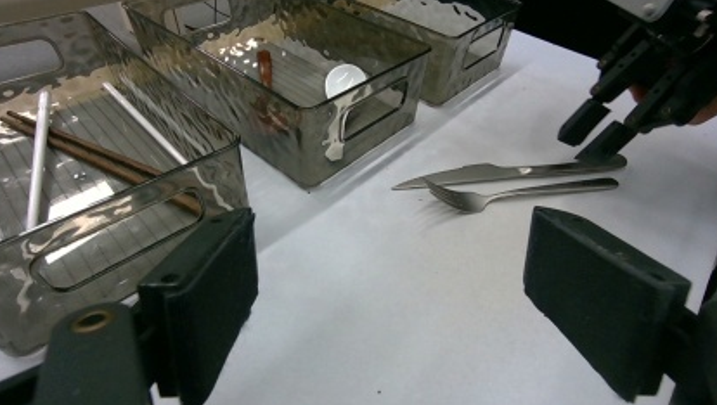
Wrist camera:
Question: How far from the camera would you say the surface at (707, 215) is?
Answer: 314 mm

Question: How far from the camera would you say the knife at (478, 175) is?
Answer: 328 mm

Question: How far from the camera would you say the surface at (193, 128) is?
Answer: 273 mm

